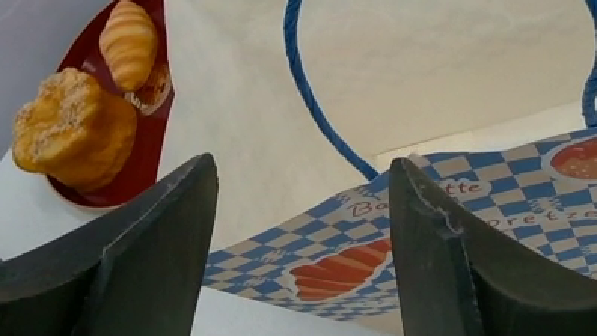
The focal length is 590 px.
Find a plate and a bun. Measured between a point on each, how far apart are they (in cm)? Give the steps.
Plate: pixel (153, 127), depth ≈ 65.9 cm
Bun: pixel (74, 130), depth ≈ 60.0 cm
Gap across the image ≈ 6.3 cm
Depth gap = 65.9 − 60.0 = 5.9 cm
Distance = √(gap across the image² + depth gap²) = √(6.3² + 5.9²) = 8.6 cm
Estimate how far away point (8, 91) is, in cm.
78.9
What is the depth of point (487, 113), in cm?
44.9
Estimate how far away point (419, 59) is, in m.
0.374
